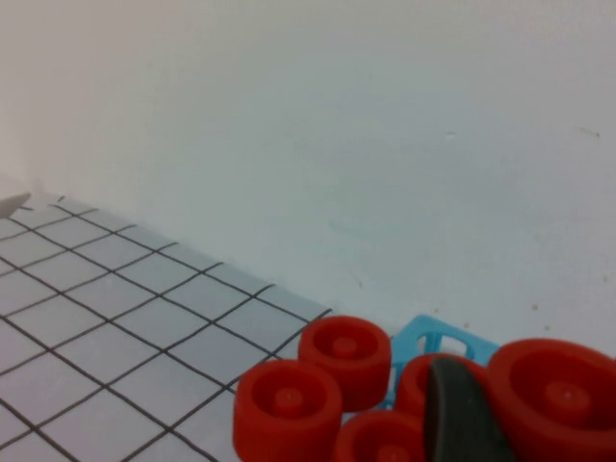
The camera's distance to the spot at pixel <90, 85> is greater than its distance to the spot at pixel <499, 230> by 105 mm.
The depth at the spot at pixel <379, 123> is 280 mm.
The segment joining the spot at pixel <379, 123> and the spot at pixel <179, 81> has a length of 125 mm.
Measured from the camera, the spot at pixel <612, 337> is 254 mm away.
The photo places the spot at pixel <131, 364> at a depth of 302 mm.
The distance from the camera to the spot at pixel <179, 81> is 334 mm.
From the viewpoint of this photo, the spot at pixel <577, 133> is 238 mm away.
